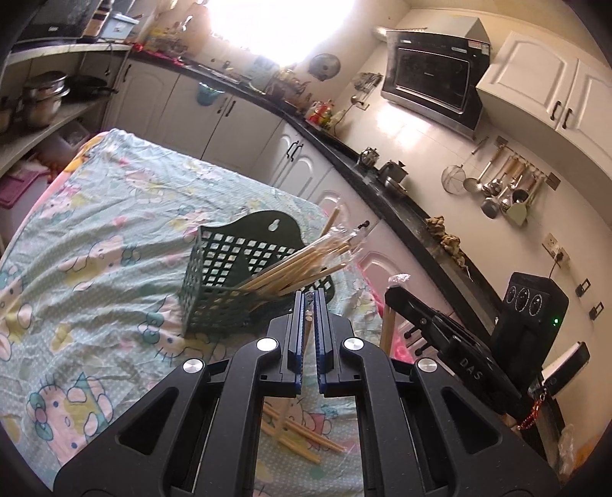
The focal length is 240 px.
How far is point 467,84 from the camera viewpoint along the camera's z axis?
810 mm

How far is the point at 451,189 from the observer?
1.06 metres

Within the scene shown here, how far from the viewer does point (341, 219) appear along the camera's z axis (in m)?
0.90

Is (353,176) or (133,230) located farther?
(353,176)

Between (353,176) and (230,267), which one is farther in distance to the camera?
(353,176)

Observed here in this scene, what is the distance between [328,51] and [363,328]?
91.04 inches

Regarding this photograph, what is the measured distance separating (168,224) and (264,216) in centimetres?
21.3

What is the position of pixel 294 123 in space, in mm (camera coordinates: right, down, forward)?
(-68, -763, 1355)

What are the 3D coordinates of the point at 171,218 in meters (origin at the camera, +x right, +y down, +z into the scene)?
(-0.242, -0.045, 0.375)

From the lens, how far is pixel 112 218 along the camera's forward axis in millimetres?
285

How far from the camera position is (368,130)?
5.364 feet

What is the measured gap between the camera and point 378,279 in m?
0.72

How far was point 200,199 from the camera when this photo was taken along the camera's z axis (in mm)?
467

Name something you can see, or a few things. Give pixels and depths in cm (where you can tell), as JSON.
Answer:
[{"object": "green basket", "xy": [229, 275], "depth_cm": 29.4}, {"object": "tablecloth", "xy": [95, 244]}]

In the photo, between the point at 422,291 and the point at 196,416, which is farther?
the point at 422,291

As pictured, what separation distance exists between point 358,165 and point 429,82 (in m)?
0.75

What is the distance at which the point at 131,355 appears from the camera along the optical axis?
183mm

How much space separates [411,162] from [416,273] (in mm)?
960
